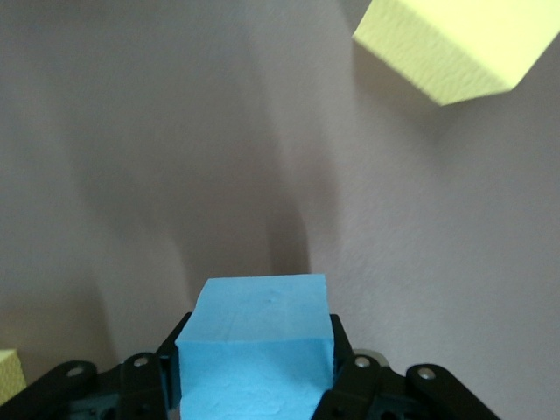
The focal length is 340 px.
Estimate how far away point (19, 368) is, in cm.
22.3
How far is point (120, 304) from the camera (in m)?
0.212
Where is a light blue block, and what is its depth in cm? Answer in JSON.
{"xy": [255, 343], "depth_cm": 12.0}
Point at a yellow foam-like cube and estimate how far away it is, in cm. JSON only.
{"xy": [461, 50], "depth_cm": 12.0}
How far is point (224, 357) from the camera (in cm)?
12.1
